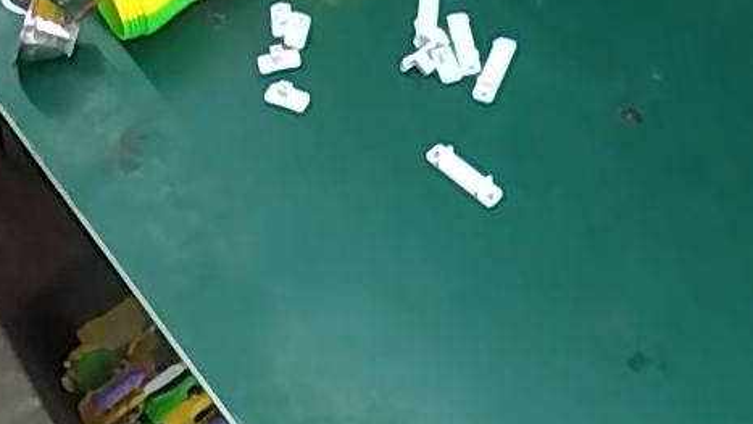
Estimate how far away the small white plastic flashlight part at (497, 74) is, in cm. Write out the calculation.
Edges: (509, 38), (480, 103)
True size ~ 3.3 cm
Size in pixels = sqrt((509 - 480)**2 + (103 - 38)**2) = 71 px
Focal length ~ 930 px
Depth = focal length * true size / size in pixels = 930 * 3.3 / 71 = 43.2 cm
